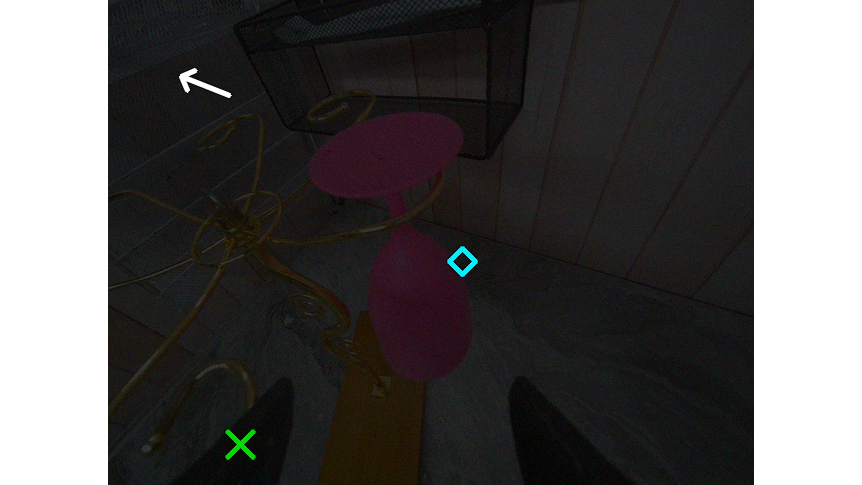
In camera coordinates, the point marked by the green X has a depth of 61 millimetres.
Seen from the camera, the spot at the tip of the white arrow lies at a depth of 375 millimetres.
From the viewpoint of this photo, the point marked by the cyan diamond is 514 millimetres away.
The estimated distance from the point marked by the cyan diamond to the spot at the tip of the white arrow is 543 millimetres.
